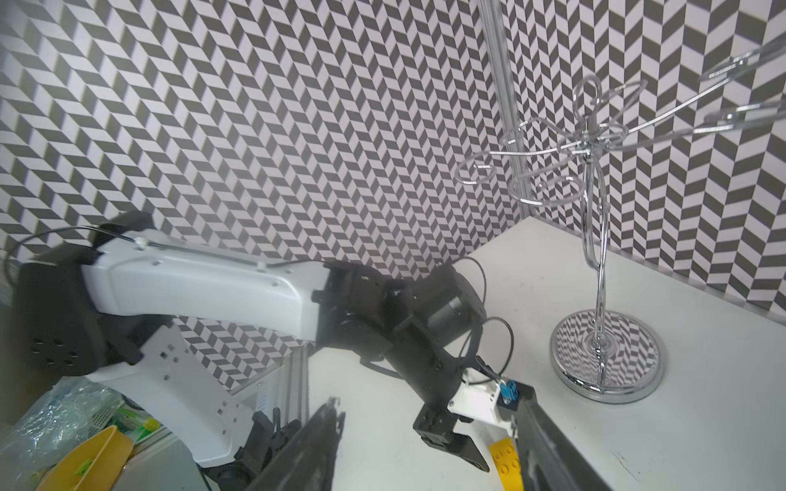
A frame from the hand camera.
Distance from the fingertips to the chrome hook stand @ (x=604, y=356): 40.9 cm.
To grasp the yellow brick @ (x=507, y=462), the jaws have to slide right.
To be level with the yellow brick @ (x=507, y=462), the gripper must still advance 13.8 cm.
